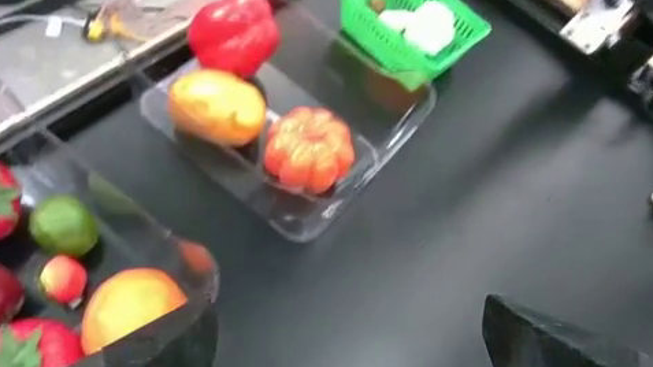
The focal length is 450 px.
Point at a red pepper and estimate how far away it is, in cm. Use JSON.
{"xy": [232, 30], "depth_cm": 40.9}
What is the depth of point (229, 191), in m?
0.423
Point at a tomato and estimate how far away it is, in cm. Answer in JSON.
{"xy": [33, 347], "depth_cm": 27.8}
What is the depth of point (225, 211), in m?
0.416
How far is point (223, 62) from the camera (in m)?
0.415
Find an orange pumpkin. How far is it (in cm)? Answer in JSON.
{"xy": [307, 151], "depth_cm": 38.9}
